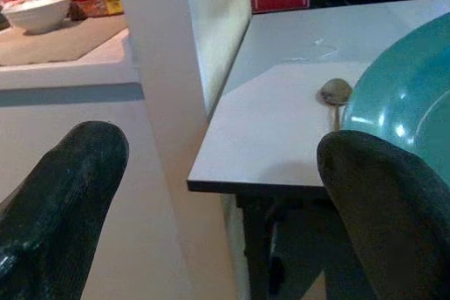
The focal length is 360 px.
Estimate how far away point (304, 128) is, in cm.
40.6
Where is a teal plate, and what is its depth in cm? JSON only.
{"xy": [410, 99], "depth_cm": 26.4}
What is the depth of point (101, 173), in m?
0.082
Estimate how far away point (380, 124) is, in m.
0.262
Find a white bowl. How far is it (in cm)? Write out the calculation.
Position in the image: (41, 16)
Endpoints: (9, 22), (67, 10)
Span in the image = √((67 - 9)² + (22 - 10)²) = 59 px
Physical span ≈ 13.0 cm
Distance from the camera = focal length × physical span / span in the image = 360 × 13.0 / 59 = 79.3 cm
